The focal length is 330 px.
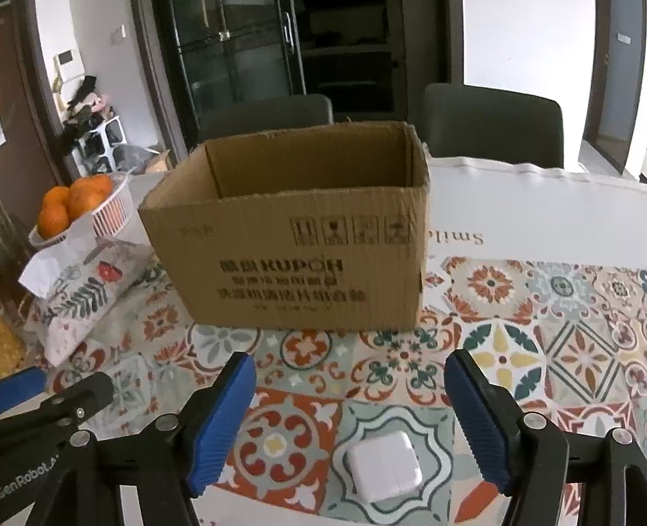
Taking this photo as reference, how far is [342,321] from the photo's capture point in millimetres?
294

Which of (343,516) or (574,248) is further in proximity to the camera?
(574,248)

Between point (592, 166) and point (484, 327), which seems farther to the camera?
point (592, 166)

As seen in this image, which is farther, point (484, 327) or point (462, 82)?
point (462, 82)

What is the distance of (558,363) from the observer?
0.235 metres

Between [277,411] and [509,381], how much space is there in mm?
200

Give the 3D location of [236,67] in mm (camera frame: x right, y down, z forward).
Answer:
(-456, -981, 1410)

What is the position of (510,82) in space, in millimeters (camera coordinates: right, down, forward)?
(764, -766, 1056)

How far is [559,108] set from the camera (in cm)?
57.1

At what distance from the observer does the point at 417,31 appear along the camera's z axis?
119.9cm

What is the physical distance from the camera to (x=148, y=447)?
0.208ft

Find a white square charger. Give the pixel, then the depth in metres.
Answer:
(385,471), 0.180 metres

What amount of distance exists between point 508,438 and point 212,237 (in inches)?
9.20

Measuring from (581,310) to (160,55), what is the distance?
1.982 metres

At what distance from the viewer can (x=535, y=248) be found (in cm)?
35.5

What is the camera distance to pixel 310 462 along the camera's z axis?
0.216m

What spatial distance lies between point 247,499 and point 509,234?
1.376 ft

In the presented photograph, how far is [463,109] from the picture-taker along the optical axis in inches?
26.32
